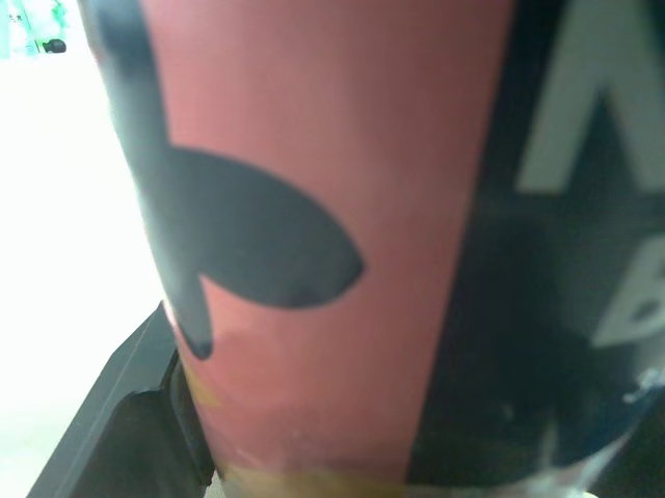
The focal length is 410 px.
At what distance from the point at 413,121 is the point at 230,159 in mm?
20

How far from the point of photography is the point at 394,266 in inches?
1.83

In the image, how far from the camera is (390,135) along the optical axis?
0.131ft

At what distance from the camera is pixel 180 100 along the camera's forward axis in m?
0.043

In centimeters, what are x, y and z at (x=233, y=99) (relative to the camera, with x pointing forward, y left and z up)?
(4.1, 1.0, 1.5)

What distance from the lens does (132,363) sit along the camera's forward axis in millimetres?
62

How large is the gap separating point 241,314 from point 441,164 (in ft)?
0.106

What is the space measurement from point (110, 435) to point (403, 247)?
47 millimetres

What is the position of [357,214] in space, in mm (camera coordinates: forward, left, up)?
(44, -3, 4)

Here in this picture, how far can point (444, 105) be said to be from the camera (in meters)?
0.038

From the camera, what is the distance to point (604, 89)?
0.122 feet

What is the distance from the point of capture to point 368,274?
0.047m

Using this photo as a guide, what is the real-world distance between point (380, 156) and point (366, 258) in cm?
1.2

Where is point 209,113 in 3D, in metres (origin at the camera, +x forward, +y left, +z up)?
(0.043, 0.013, 0.014)

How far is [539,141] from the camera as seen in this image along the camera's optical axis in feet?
0.129

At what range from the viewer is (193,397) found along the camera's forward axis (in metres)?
0.063
